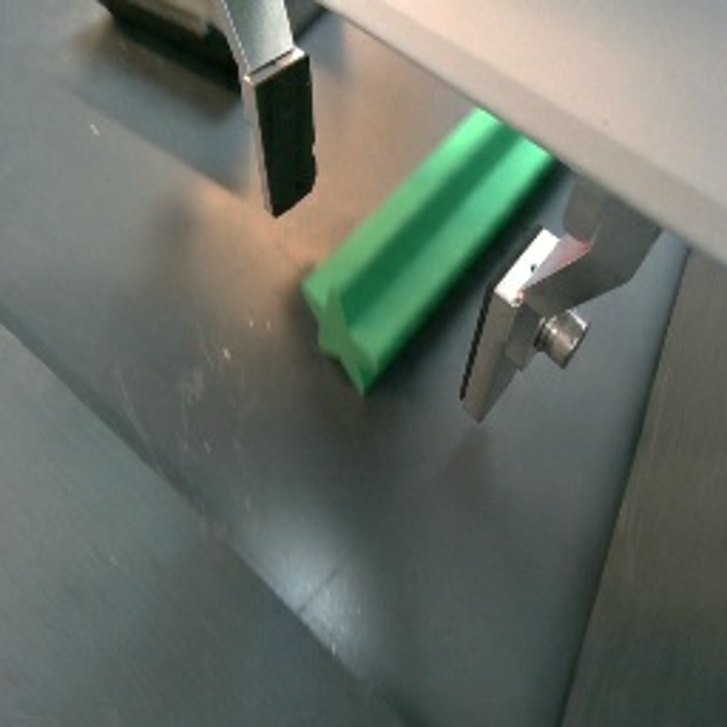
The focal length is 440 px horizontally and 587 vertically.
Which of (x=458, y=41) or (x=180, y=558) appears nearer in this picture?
(x=458, y=41)

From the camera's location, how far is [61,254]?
7.42 inches

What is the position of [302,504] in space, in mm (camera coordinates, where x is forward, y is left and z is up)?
(140, 17, -33)

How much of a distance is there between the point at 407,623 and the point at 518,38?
0.359 ft

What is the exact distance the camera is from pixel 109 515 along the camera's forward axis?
0.117 m

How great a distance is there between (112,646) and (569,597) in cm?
11.7

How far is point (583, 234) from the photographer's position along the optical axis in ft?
0.297

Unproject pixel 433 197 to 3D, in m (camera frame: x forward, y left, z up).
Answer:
(0.159, -0.028, 0.045)

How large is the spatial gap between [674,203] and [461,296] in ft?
0.367

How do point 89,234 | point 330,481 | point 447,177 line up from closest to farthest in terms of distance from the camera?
point 330,481, point 447,177, point 89,234

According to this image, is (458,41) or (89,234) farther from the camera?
(89,234)

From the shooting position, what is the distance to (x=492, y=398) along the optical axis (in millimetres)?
127

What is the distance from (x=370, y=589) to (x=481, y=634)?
0.105 feet

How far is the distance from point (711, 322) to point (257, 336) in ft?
0.503

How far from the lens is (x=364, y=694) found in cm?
10.8

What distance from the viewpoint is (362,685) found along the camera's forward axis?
0.109 meters

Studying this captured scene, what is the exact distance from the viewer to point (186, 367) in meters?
0.163

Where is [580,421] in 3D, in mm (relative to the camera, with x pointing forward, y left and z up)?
(147, -75, -15)

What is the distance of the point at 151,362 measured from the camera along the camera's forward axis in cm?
16.4

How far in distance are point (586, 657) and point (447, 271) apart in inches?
3.60

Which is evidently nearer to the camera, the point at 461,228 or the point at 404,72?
the point at 461,228

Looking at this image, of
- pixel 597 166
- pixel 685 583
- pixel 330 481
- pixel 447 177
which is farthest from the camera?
pixel 447 177

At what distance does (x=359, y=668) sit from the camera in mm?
121
